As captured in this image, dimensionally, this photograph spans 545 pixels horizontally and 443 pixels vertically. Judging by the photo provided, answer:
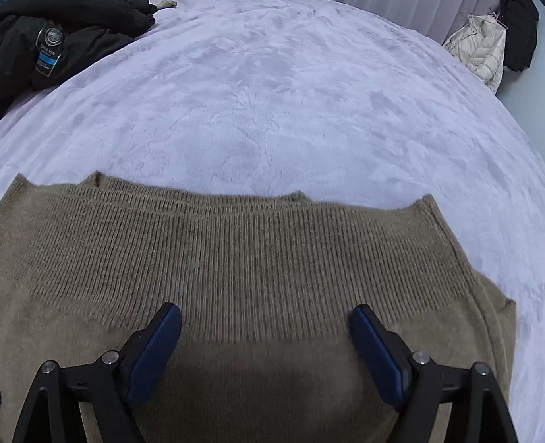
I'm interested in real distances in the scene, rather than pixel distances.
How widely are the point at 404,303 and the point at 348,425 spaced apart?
0.068 meters

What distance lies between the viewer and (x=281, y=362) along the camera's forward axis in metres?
0.091

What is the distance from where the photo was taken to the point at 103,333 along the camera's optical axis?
8.4 centimetres

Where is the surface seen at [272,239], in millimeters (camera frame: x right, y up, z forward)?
(0, -9, 120)

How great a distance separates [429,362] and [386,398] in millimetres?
20

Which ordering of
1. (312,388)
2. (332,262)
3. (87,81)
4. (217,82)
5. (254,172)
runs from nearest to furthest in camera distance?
1. (312,388)
2. (332,262)
3. (254,172)
4. (217,82)
5. (87,81)

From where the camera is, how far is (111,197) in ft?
0.389

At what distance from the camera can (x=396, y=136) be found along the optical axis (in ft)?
0.614

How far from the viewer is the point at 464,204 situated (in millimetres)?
158

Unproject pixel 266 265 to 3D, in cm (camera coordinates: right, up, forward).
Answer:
(-0.3, -2.0, 11.4)

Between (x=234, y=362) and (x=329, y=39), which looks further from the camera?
(x=329, y=39)

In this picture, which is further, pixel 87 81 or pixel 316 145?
pixel 87 81

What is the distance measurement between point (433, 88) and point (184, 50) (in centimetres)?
35.9

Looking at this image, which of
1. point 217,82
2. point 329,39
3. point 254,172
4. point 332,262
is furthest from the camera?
point 329,39

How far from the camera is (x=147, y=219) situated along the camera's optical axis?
0.385 ft

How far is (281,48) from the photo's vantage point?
0.841ft

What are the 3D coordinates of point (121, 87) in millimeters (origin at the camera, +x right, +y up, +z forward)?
(-152, 142, 188)

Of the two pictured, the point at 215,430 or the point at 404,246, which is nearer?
the point at 215,430

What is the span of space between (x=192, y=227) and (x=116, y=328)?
0.207 feet

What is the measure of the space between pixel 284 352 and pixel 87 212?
5.11 inches

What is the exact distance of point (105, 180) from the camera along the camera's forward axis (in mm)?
125

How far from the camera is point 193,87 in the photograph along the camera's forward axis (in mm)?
186

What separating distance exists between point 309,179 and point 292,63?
0.176 meters
